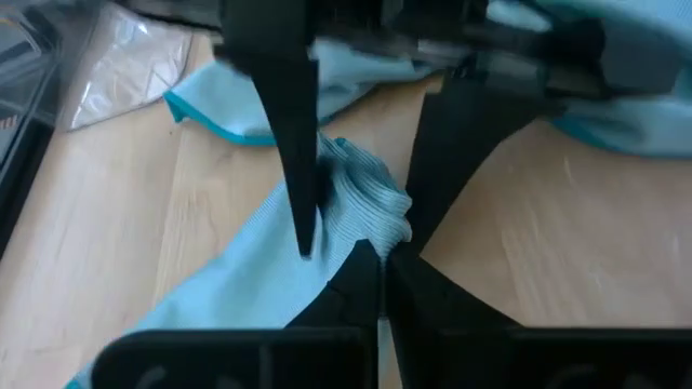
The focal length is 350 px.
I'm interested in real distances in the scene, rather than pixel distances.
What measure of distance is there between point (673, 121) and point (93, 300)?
0.303m

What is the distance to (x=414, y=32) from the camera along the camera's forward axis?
0.107 m

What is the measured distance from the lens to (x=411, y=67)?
0.620 ft

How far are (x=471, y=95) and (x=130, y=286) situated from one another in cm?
21.3

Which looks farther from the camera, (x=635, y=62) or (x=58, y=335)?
(x=58, y=335)

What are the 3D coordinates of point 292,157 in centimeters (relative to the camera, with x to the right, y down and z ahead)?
(-1.9, -1.4, 11.9)

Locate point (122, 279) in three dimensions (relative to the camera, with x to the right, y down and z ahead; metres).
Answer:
(-0.138, 0.050, 0.212)

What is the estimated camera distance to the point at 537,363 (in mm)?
36

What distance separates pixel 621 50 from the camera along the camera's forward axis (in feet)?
0.340

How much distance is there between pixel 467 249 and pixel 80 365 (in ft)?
0.717

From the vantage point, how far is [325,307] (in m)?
0.065

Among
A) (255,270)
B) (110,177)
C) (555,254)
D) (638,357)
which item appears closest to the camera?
(638,357)

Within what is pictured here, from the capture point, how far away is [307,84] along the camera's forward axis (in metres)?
0.103

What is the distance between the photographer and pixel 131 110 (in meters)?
0.290

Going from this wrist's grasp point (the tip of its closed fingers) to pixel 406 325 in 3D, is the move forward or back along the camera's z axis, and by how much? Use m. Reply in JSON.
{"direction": "back", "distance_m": 0.032}

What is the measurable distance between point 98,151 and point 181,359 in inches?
12.29

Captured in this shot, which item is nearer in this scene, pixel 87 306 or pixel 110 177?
pixel 87 306

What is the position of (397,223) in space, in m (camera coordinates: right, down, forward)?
(0.016, 0.008, 0.113)

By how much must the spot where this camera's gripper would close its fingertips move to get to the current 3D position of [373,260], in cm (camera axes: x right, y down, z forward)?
(-0.4, -0.3, -2.1)

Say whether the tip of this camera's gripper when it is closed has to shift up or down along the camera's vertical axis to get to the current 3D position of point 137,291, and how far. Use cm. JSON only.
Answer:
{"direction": "down", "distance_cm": 3.6}

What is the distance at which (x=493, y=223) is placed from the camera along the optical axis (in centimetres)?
15.0

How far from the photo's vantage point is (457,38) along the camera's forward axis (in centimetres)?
10.9

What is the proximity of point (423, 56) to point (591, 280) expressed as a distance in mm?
103

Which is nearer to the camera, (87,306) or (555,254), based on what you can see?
(555,254)

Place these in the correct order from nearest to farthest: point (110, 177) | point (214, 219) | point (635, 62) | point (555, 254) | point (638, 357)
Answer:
point (638, 357)
point (635, 62)
point (555, 254)
point (214, 219)
point (110, 177)

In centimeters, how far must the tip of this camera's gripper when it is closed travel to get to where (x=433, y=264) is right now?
5.1

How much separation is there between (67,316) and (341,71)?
0.223 m
